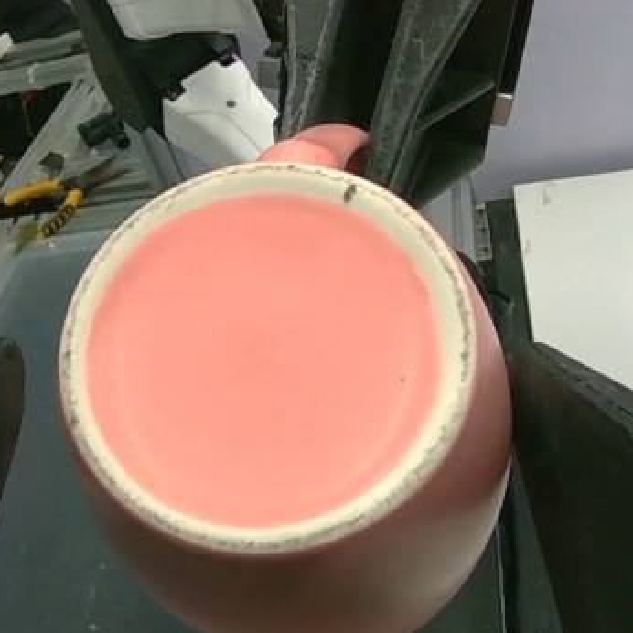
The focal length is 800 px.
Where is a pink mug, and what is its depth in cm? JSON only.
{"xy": [288, 399], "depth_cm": 10.6}
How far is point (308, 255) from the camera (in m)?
0.113
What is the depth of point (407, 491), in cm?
9.8
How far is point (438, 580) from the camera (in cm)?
11.6
